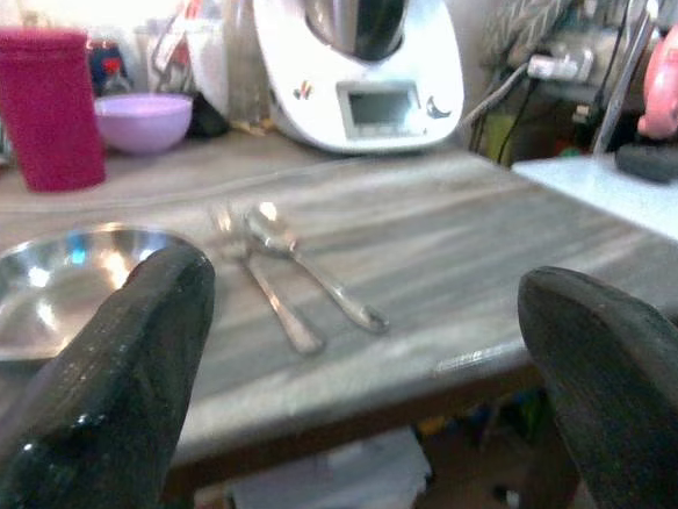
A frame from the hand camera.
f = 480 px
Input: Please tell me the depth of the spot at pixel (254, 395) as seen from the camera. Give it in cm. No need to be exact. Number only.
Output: 26
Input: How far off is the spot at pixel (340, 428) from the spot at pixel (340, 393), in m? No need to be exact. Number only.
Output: 0.02
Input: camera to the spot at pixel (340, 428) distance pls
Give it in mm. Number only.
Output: 269
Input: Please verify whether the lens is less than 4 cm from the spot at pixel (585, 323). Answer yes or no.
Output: No
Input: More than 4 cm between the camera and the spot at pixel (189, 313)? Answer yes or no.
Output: Yes
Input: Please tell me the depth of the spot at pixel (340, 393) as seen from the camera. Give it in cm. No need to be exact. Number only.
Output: 27
